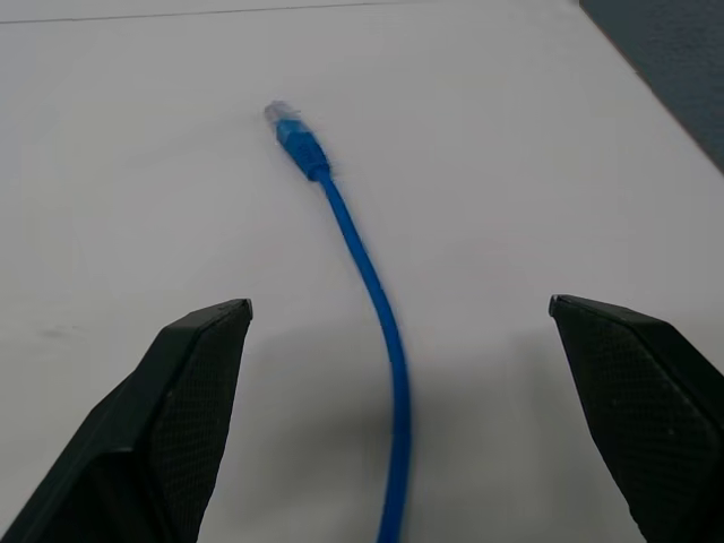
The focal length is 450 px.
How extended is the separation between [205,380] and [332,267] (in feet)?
0.232

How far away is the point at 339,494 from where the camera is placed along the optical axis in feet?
0.340

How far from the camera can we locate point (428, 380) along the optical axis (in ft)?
0.400

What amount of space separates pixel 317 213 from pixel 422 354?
0.197 ft

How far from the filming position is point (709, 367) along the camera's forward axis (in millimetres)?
65

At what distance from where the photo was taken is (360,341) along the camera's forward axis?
0.127m

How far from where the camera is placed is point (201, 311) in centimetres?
9.2

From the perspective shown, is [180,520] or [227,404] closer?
[180,520]

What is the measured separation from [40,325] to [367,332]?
0.093 metres

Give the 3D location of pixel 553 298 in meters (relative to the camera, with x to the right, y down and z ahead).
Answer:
(0.047, 0.006, 0.104)

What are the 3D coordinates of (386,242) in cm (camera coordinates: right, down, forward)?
(1.1, -0.9, 14.7)

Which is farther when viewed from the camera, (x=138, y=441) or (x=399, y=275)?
(x=399, y=275)

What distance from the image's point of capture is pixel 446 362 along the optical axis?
125 mm

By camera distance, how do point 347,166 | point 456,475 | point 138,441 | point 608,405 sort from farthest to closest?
point 347,166
point 456,475
point 608,405
point 138,441

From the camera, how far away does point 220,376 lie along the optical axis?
3.24 inches

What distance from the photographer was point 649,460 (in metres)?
0.068

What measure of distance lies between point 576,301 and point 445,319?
0.044 meters

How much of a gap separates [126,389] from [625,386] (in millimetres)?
79

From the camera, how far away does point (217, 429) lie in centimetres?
8.1

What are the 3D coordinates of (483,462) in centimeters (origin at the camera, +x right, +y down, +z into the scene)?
(3.2, 4.8, 11.1)

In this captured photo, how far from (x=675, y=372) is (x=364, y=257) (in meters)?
0.090

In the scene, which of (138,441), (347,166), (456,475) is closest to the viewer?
(138,441)

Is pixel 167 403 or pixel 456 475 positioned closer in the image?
pixel 167 403
